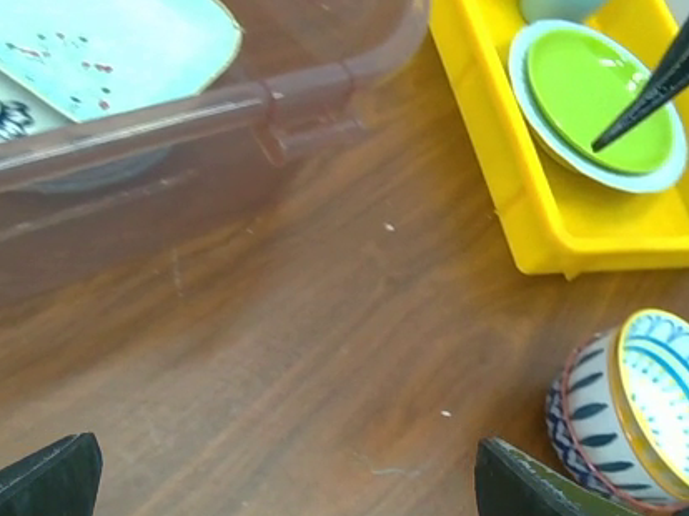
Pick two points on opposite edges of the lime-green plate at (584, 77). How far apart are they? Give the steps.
Real size ~ 14.7 cm
Edges: (540, 39), (663, 161)
Size in pixels = sqrt((663 - 540)**2 + (161 - 39)**2) = 173 px
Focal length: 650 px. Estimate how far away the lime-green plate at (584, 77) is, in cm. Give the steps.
Distance from the camera = focal length * real size / size in pixels = 650 * 14.7 / 173 = 55.2 cm
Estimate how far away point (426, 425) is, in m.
0.415
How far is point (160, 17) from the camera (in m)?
0.389
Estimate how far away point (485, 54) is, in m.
0.486
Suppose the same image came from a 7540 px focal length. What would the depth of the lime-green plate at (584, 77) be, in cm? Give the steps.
Distance from the camera = focal length * real size / size in pixels = 7540 * 14.7 / 173 = 640.7 cm
